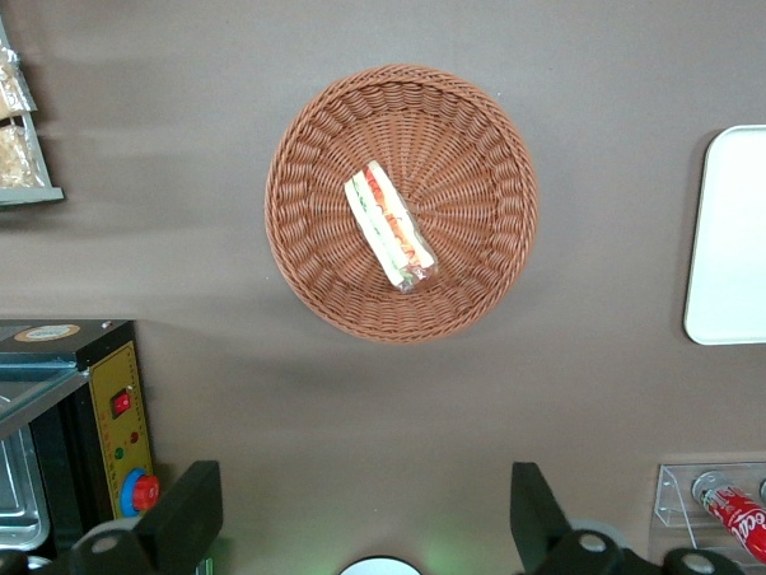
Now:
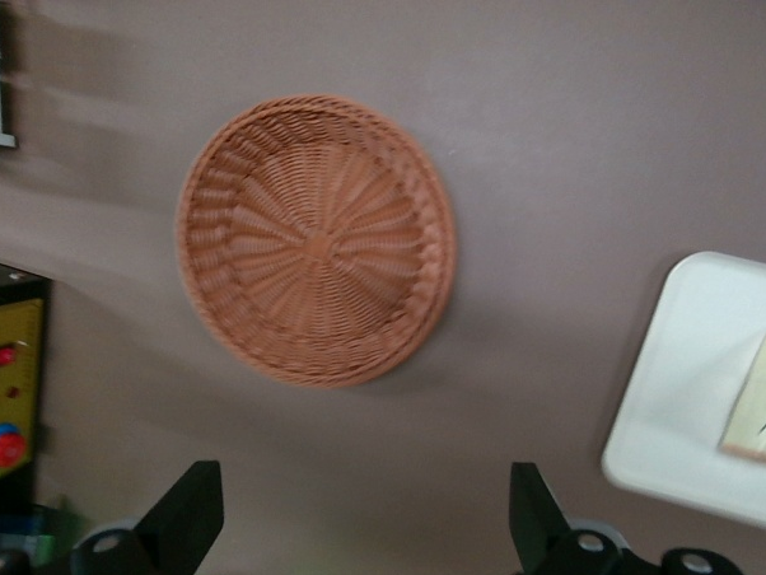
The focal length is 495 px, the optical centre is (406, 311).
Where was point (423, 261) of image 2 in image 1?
[500, 198]
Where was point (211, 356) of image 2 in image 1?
[315, 346]
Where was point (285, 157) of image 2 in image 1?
[348, 136]
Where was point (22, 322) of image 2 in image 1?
[125, 367]
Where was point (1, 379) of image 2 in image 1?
[125, 426]
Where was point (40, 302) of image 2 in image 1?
[132, 344]
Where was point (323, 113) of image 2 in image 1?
[388, 84]
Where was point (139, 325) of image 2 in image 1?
[235, 338]
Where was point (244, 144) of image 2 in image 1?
[313, 132]
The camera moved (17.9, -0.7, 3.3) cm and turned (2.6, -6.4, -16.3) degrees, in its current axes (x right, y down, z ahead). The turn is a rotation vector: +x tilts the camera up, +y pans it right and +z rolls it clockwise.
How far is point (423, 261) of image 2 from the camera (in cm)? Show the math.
Same point in image 1: (500, 198)
Lens distortion: small
Without the rotation = (500, 198) rotated by (-2.6, 6.4, 16.3) degrees = (583, 257)
Parallax in x = 583 - 423 = 160 px
Pixels from centre = 583 - 406 = 177 px
Depth = (focal length * move right - pixels from centre * move ahead) / parallax = (495 * 17.9 - 177 * 3.3) / 160 = (8860.5 - 584.1) / 160 = 8276.4 / 160 = 51.7 cm
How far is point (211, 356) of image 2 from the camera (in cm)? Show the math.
Same point in image 1: (315, 346)
Lens distortion: small
Without the rotation = (315, 346) rotated by (-2.6, 6.4, 16.3) degrees = (361, 349)
Parallax in x = 361 - 211 = 150 px
Pixels from centre = 361 - 406 = -45 px
Depth = (focal length * move right - pixels from centre * move ahead) / parallax = (495 * 17.9 - (-45) * 3.3) / 150 = (8860.5 - (-148.5)) / 150 = 9009 / 150 = 60.1 cm
